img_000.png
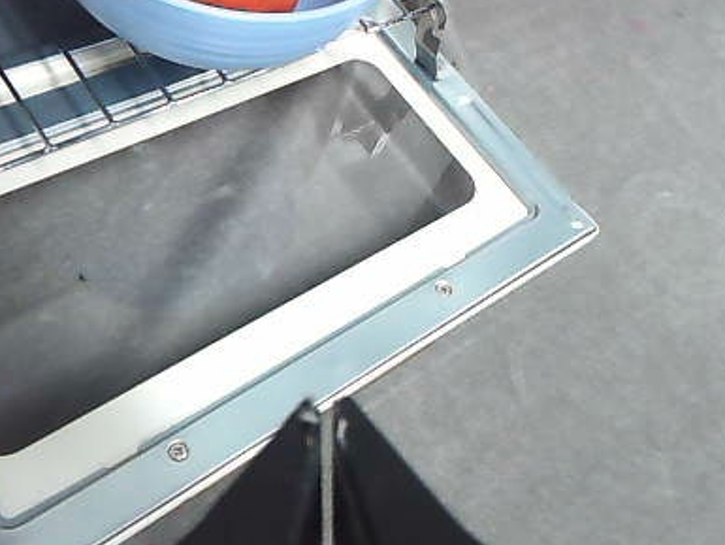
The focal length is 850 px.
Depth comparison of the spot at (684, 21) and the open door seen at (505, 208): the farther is the spot at (684, 21).
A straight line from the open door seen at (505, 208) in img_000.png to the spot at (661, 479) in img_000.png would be 131 millimeters long.
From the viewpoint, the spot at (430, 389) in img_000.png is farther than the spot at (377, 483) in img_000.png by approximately 267 millimeters.
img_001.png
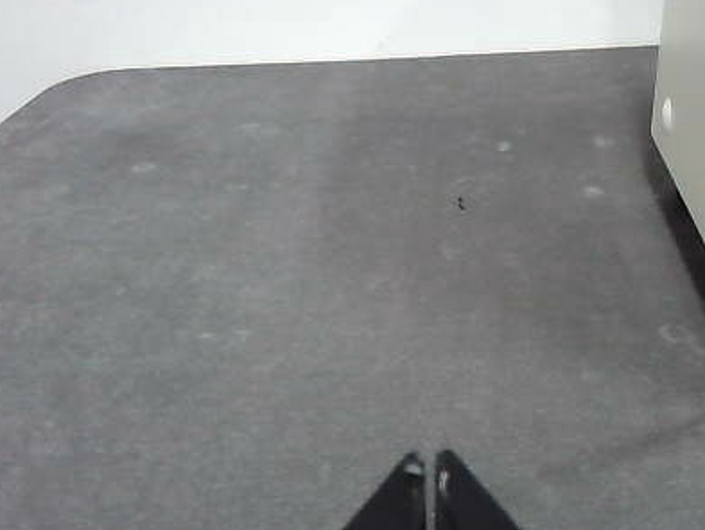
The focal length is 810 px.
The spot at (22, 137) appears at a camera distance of 618 millimeters.
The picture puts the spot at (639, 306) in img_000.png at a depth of 415 millimeters.
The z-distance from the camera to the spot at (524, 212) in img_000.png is 371 millimeters.
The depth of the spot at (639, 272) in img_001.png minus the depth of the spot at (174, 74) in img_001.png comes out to -331 millimeters.
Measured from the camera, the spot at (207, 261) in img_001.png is 434 millimeters away.
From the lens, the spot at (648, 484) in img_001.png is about 268 millimeters away.
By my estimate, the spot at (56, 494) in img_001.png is 301 millimeters from the camera.
